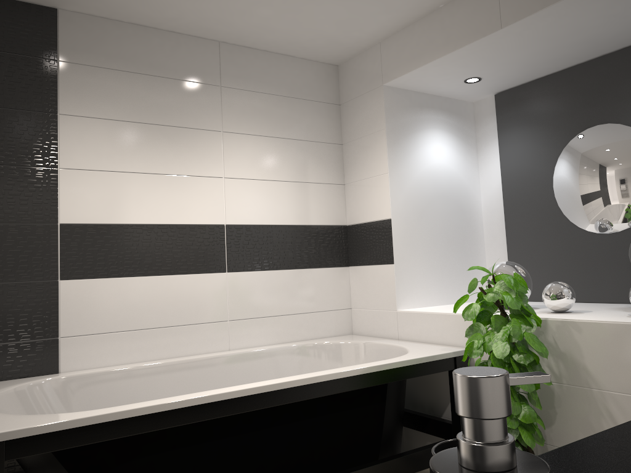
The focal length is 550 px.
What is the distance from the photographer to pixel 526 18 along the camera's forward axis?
2572 millimetres

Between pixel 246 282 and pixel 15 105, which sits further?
pixel 246 282

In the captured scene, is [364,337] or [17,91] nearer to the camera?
[17,91]

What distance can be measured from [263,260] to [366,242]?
2.25 feet

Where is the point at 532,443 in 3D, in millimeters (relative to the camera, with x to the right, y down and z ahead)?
(872, 902, 2193)

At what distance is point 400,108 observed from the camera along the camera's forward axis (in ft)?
11.4

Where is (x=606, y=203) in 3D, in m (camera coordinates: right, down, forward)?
(1.61, -0.08, 3.02)

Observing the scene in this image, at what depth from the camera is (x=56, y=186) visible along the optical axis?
107 inches

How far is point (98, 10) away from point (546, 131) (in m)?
2.68

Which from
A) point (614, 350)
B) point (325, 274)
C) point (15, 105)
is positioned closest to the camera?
point (614, 350)

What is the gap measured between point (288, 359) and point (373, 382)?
89cm

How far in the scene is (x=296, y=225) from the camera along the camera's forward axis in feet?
11.4

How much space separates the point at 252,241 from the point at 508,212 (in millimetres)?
1689

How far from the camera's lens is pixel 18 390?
94.1 inches

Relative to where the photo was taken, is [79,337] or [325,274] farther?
[325,274]

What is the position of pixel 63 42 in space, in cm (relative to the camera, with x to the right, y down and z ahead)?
(-130, -91, 282)

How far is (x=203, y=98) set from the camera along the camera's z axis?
3.22 metres

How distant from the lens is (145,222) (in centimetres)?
296

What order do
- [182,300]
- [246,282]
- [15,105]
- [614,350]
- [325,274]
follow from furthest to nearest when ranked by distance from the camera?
[325,274] > [246,282] > [182,300] > [15,105] > [614,350]

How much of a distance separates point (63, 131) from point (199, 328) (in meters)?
1.27

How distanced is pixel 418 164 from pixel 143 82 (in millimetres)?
1735

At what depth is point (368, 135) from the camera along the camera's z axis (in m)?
3.54

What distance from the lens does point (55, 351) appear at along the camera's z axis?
2650mm
